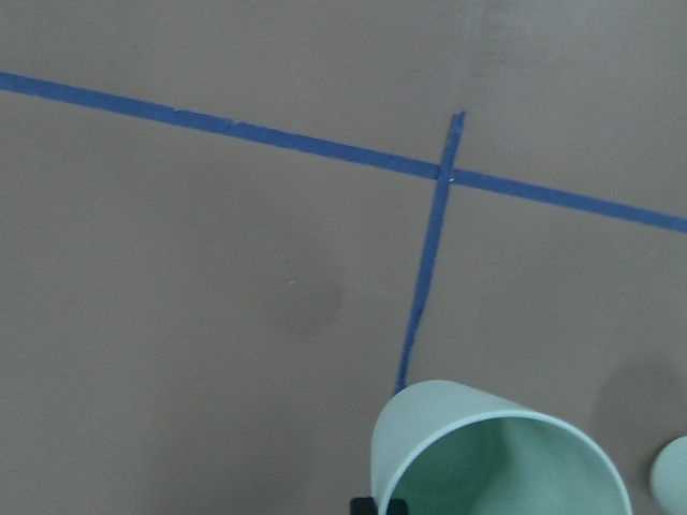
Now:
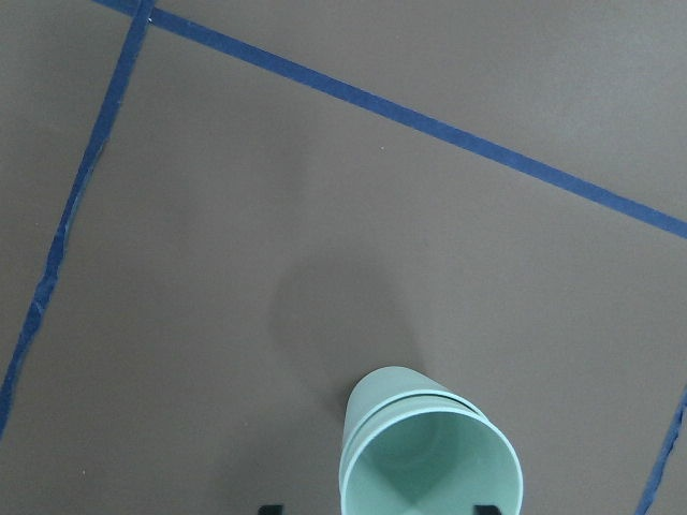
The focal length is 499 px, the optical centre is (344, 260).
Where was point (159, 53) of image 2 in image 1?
[462, 208]
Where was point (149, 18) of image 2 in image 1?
[451, 179]
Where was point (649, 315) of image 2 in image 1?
out of view
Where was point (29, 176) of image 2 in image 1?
[367, 339]
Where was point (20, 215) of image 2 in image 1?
[364, 375]
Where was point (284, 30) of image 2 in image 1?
[563, 168]
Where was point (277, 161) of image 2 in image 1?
[571, 283]
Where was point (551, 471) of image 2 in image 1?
out of view
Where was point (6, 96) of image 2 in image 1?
[337, 271]
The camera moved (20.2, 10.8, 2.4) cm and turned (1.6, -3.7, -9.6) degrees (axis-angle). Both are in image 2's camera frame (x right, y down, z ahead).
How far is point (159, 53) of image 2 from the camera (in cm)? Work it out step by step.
Same point in image 1: (462, 208)
Lens distortion: small
Without the rotation = (462, 208) rotated by (-1.6, 3.7, 9.6) degrees = (502, 245)
Disparity in x = 502 - 159 = 343 px
Pixels from centre = 502 - 344 = 158 px
Depth = (focal length * move right - pixels from centre * move ahead) / disparity = (499 * 20.2 - 158 * 2.4) / 343 = (10079.8 - 379.2) / 343 = 9700.6 / 343 = 28.3 cm
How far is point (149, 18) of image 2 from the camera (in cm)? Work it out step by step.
Same point in image 1: (451, 179)
Lens distortion: small
Without the rotation = (451, 179) rotated by (-1.6, 3.7, 9.6) degrees = (496, 214)
Disparity in x = 496 - 149 = 347 px
Pixels from centre = 496 - 344 = 152 px
Depth = (focal length * move right - pixels from centre * move ahead) / disparity = (499 * 20.2 - 152 * 2.4) / 347 = (10079.8 - 364.8) / 347 = 9715 / 347 = 28.0 cm
